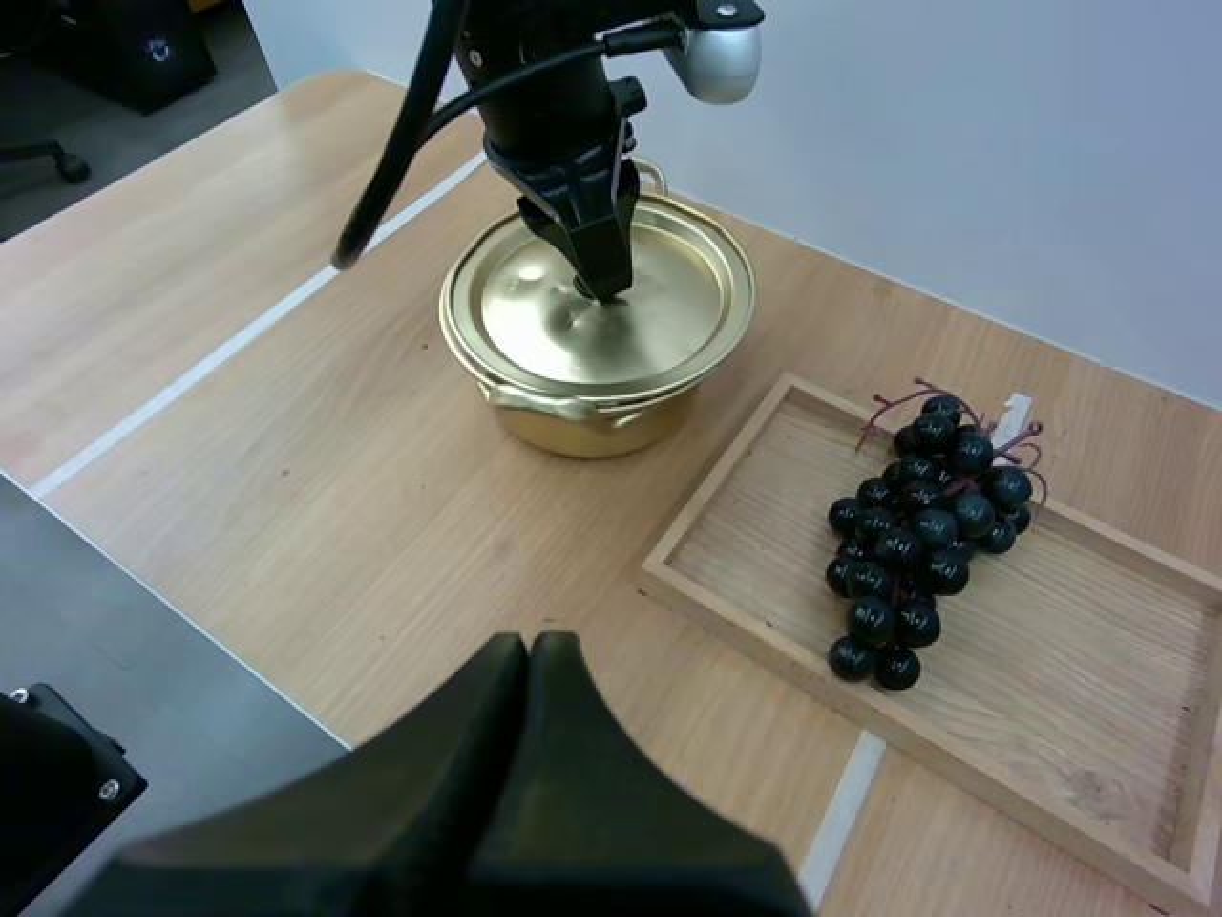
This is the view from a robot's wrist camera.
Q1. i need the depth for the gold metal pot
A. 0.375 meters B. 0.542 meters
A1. A

